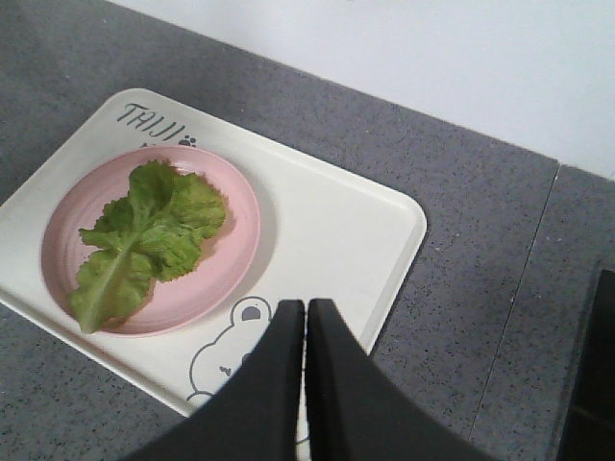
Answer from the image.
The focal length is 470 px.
**Question:** Can you tell how far point <92, 275> is from the camera? (in centimeters)
**Answer:** 41.3

**Question:** i need the depth for point <388, 304>
(in centimeters)
**Answer:** 41.4

**Question:** Do you think point <408, 171> or point <529, 410> is closer to the camera?
**Answer:** point <529, 410>

**Question:** Which one is less deep in the scene, point <5, 114> or point <230, 363>?
**Answer:** point <230, 363>

